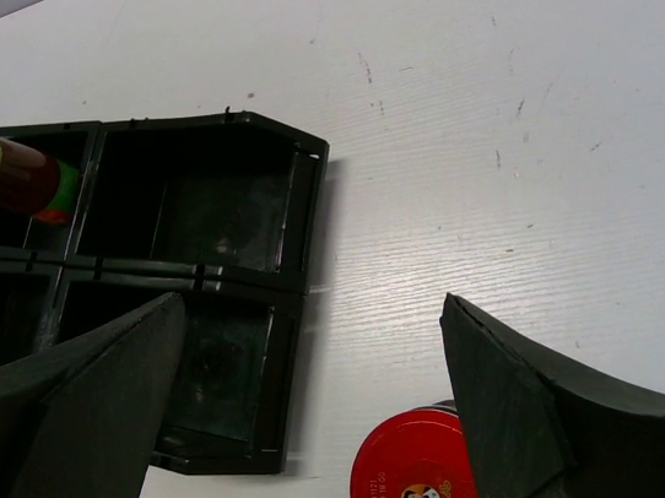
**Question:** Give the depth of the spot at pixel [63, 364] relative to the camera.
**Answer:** about 88 mm

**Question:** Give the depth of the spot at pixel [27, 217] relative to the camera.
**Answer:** about 495 mm

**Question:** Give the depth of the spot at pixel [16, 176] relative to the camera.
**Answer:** about 347 mm

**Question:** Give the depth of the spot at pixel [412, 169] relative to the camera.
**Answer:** about 371 mm

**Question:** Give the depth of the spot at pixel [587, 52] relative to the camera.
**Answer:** about 348 mm

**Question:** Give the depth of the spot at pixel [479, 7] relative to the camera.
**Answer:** about 386 mm

